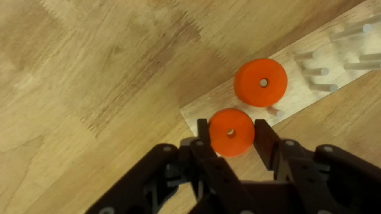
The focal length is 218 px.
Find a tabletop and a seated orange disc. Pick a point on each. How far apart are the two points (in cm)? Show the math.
Tabletop: pixel (113, 83), depth: about 19.3 cm
Seated orange disc: pixel (252, 83), depth: about 16.0 cm
Offset across the image: about 11.4 cm
Depth offset = 19.3 - 16.0 = 3.3 cm
Straight-line distance = sqrt(offset across the image^2 + depth offset^2) = sqrt(11.4^2 + 3.3^2) = 11.9 cm
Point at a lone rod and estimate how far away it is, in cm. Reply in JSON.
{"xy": [275, 112], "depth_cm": 18.0}
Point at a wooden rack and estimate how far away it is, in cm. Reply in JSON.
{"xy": [294, 96], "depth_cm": 19.3}
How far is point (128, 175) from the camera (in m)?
0.10
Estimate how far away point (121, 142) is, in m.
0.20
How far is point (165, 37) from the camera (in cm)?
18.9
